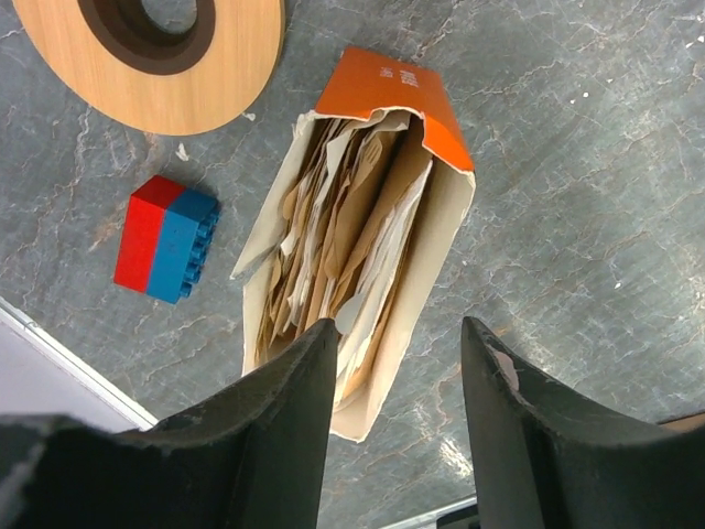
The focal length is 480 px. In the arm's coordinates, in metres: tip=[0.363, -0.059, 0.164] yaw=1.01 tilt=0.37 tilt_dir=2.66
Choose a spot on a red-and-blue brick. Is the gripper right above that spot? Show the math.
Red-and-blue brick: at (173, 214)
Spot straight below the gripper: (398, 286)
Error right in the image ≈ -0.127 m
Error up in the image ≈ -0.014 m, ignoring height (the point only appears above the landing spot because of the viewpoint)
Image right, in the arm's axes = (cos(yaw), sin(yaw)) = (cos(1.01), sin(1.01)) = (0.532, 0.847)
Image up, in the arm's axes = (-sin(yaw), cos(yaw)) = (-0.847, 0.532)
Move = error right × image right + error up × image up = -0.127 × (0.532, 0.847) + (-0.014) × (-0.847, 0.532) = (-0.056, -0.115) m
Target = tip + move = (0.363, -0.059) + (-0.056, -0.115) = (0.307, -0.174) m
Length of the move = √((-0.056)² + (-0.115)²) = 0.128 m
Lined up (within 0.02 m)? 0.128 ≥ 0.02, so no
